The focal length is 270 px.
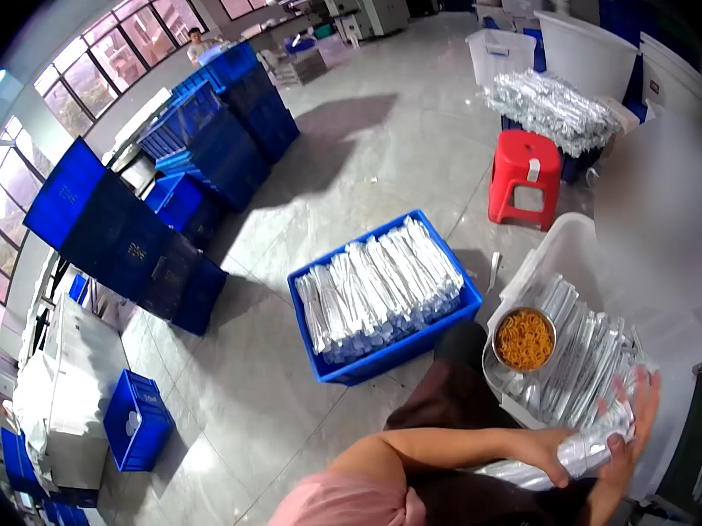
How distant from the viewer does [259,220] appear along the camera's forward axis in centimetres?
152.2

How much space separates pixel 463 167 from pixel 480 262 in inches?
21.58

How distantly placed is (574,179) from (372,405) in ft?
4.486

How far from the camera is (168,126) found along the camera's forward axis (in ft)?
3.448

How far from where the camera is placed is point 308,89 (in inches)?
93.11

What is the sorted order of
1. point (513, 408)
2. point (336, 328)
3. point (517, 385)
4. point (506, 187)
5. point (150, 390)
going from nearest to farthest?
point (513, 408) < point (517, 385) < point (336, 328) < point (506, 187) < point (150, 390)

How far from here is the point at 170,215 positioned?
1354 mm

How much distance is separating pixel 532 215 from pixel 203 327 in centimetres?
162.6

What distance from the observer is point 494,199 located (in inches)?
37.35

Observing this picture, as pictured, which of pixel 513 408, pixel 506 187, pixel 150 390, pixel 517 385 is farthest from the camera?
pixel 150 390

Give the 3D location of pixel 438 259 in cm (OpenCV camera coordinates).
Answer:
(26.8, -1.4, 80.5)

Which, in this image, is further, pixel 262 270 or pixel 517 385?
pixel 262 270

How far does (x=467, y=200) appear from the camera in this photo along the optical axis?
114.5 cm

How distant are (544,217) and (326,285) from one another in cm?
90.7

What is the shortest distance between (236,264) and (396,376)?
1.033 m

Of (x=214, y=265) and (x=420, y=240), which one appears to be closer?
(x=420, y=240)

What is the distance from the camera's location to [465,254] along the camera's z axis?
1015mm

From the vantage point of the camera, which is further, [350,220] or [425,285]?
[350,220]

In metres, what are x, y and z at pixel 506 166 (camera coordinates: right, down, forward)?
(0.556, -0.359, 0.817)

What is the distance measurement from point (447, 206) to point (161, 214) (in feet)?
5.094

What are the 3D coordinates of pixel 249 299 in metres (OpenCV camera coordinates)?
(-0.491, 0.171, 1.236)

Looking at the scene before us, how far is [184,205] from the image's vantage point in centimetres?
141.4

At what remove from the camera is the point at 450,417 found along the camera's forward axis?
0.385m
